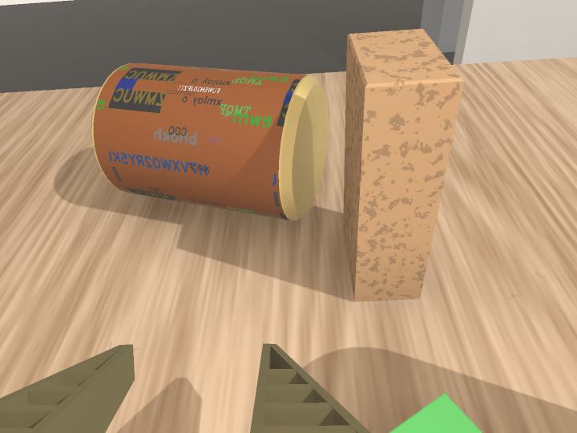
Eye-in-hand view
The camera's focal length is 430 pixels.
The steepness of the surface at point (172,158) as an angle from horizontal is 75°.
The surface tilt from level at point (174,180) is 85°.
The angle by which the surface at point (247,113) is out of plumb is 53°.
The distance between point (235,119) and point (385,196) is 8.0 cm.
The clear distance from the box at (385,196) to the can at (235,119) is 2.0 cm.
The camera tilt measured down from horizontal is 40°.
